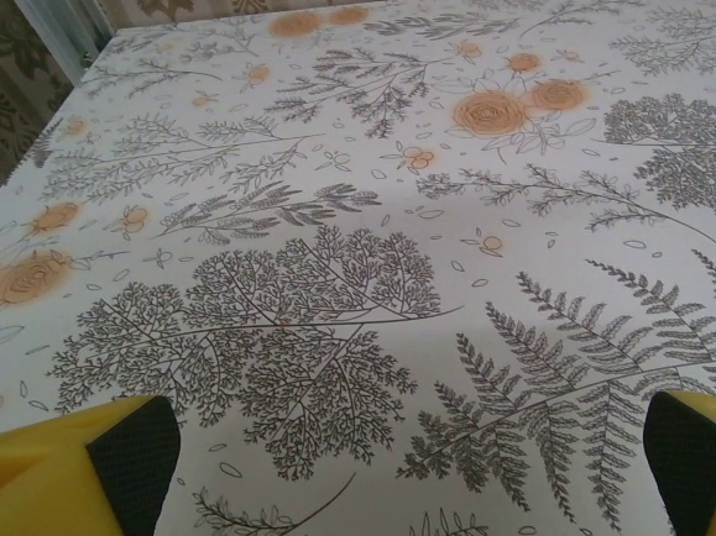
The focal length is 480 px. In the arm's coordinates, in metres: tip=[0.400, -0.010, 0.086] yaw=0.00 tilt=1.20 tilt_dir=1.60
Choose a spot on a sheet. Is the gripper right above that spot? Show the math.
Sheet: at (411, 246)
Where the gripper would land: (429, 509)
Offset right in the image: about -0.003 m
Offset up in the image: about 0.104 m
Image right, in the arm's axes = (cos(yaw), sin(yaw)) = (cos(0.00), sin(0.00)) = (1.000, 0.000)
Image up, in the arm's axes = (-sin(yaw), cos(yaw)) = (0.000, 1.000)
Move = offset right * image right + offset up * image up = -0.003 * (1.000, 0.000) + 0.104 * (0.000, 1.000) = (-0.003, 0.104) m
Goal = tip + move = (0.400, -0.010) + (-0.003, 0.104) = (0.397, 0.094) m
Length of the move = sqrt((-0.003)^2 + 0.104^2) = 0.104 m
Lined up (within 0.02 m)? 0.104 >= 0.02, so no
